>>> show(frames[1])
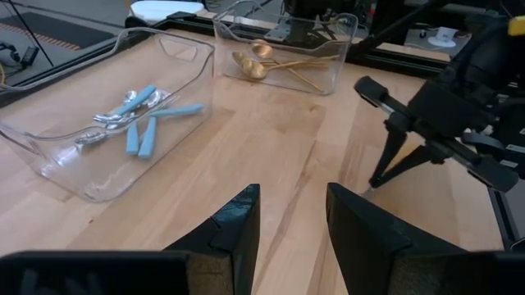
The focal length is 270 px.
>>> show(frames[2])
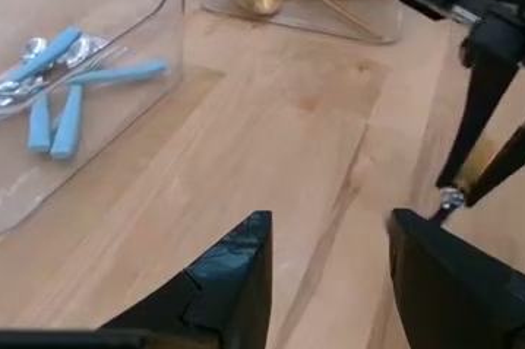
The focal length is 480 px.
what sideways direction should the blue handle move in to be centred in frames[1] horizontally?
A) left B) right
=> B
